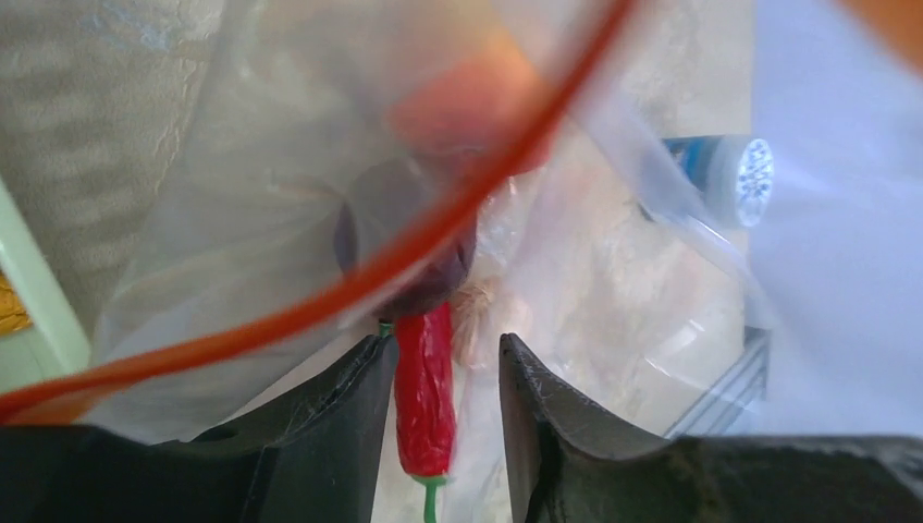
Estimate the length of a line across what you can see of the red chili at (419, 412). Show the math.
Actual span ≈ 2.4 cm
Endpoints: (397, 413), (455, 411)
Apparent span = √((455 - 397)² + (413 - 411)²) = 58 px
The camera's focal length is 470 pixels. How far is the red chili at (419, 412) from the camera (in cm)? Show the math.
Distance from the camera = focal length · actual span / apparent span = 470 · 2.4 / 58 = 19.4 cm
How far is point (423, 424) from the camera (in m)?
0.19
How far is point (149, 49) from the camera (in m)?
0.15
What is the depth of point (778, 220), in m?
0.50
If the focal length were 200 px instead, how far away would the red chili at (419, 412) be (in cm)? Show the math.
Distance from the camera = focal length · actual span / apparent span = 200 · 2.4 / 58 = 8.3 cm
